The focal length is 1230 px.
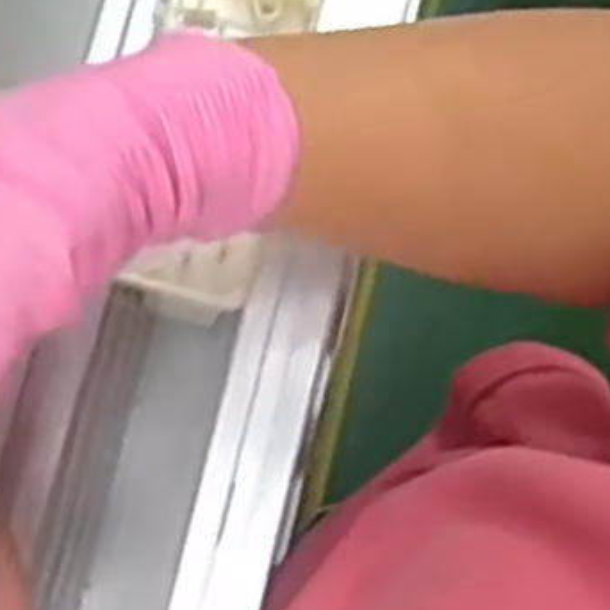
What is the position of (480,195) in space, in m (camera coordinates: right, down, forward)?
(0.049, -0.031, 0.345)

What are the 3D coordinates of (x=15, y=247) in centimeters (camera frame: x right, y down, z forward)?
(-5.8, -1.2, 24.5)

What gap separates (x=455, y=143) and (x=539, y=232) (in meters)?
0.03

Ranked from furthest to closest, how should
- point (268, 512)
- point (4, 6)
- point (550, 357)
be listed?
point (4, 6) → point (550, 357) → point (268, 512)

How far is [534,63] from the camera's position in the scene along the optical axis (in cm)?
33.7

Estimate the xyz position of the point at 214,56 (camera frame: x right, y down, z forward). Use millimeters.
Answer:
(-21, -59, 290)

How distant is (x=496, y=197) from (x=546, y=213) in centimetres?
1.5

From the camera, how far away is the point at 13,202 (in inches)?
9.79

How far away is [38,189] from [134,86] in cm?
4.1

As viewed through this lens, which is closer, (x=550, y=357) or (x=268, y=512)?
(x=268, y=512)

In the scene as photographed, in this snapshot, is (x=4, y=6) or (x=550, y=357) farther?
(x=4, y=6)

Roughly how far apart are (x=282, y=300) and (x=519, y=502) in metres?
0.14

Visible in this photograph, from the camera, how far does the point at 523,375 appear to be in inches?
18.64

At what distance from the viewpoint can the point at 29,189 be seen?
25.1cm

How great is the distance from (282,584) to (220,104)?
17.6cm

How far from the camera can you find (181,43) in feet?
0.96

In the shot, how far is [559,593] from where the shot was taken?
0.27 m

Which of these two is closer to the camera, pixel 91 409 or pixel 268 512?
pixel 268 512

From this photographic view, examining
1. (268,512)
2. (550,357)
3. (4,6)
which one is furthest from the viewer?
(4,6)

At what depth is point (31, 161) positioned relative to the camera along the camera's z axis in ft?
0.84

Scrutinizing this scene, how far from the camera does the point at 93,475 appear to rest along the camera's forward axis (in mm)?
515

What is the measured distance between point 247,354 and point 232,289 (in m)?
0.02

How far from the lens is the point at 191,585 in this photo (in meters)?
0.40
